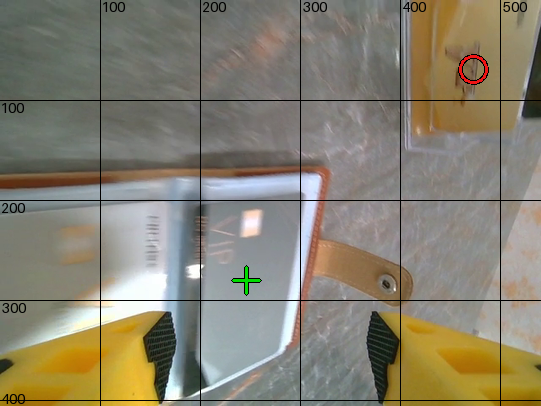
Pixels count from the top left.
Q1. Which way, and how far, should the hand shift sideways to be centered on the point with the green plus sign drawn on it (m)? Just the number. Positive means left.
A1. 0.010

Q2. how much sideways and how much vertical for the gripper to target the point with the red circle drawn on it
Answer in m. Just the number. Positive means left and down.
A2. -0.108, -0.060

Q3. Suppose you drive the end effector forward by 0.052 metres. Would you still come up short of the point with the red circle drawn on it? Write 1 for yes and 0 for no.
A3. 1

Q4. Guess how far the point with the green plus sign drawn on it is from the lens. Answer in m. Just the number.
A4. 0.141

